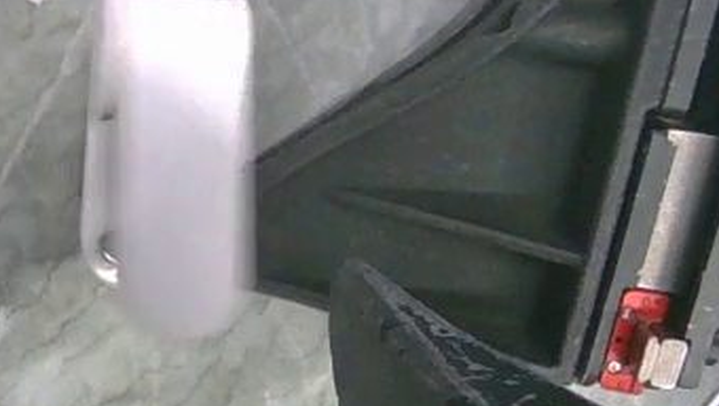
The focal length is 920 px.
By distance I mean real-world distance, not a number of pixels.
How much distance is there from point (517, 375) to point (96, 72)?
0.410 ft

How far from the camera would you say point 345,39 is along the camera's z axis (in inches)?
9.66

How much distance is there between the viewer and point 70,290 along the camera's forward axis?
19.2cm

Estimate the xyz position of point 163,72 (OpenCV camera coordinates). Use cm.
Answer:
(-3.7, -2.4, 16.8)

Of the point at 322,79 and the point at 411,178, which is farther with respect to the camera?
the point at 322,79

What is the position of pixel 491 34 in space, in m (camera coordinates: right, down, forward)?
(0.023, -0.030, 0.170)

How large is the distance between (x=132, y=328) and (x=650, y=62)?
0.119m

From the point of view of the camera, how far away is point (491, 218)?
0.181 meters

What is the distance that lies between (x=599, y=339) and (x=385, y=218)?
4.3cm

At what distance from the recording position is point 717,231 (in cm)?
16.5

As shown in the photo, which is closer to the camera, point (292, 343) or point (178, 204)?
point (178, 204)

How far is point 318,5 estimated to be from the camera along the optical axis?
0.238 meters

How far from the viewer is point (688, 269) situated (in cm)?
17.3

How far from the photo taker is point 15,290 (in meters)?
0.182

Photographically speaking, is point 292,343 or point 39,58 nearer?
point 39,58

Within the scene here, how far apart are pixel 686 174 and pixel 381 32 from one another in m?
0.108

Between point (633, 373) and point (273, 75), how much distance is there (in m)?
0.107

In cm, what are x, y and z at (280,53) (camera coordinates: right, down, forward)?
(-2.0, -3.7, 22.9)

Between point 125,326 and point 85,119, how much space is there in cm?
4.8

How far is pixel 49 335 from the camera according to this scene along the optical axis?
189mm

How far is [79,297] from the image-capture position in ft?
0.635
